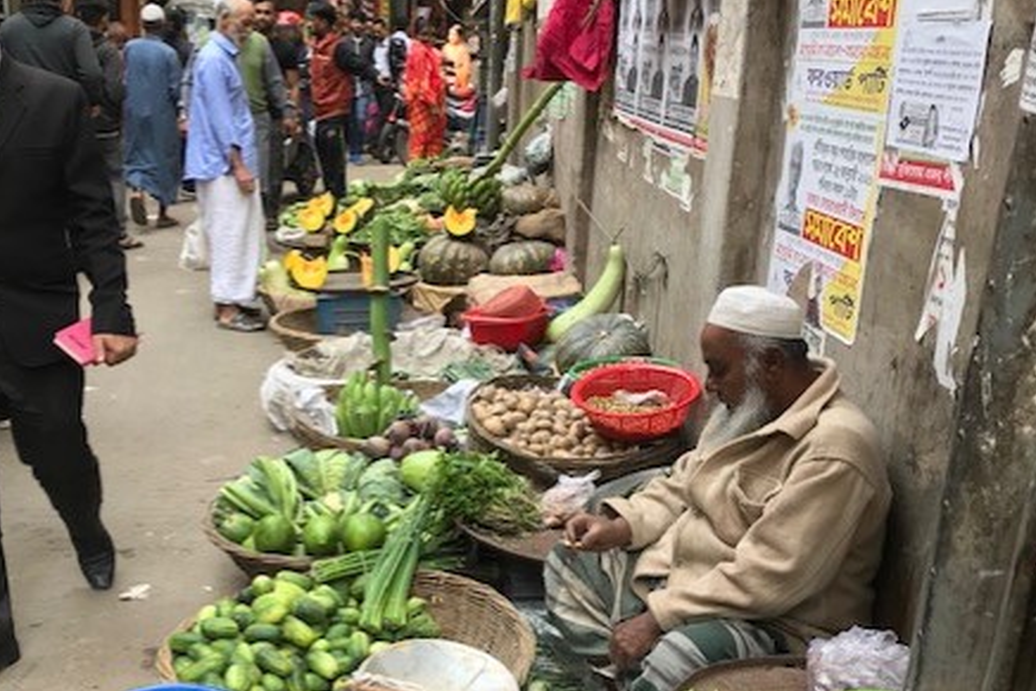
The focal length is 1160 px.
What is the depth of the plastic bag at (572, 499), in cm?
462.5
